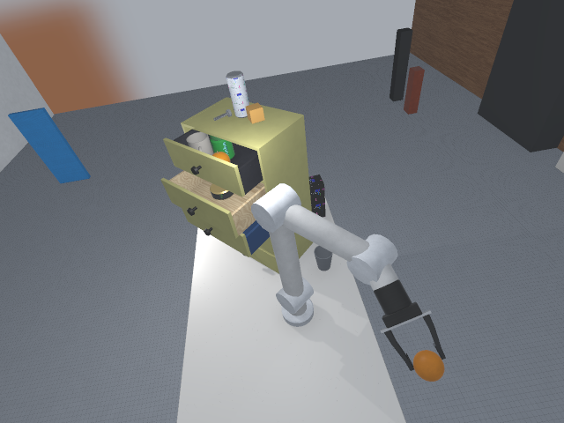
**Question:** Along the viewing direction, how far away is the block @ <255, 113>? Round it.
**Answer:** about 1.0 meters

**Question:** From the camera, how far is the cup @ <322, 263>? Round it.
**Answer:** about 1.2 meters

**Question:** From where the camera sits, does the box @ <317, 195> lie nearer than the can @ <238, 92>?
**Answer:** no

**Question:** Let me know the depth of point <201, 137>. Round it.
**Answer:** about 1.0 meters

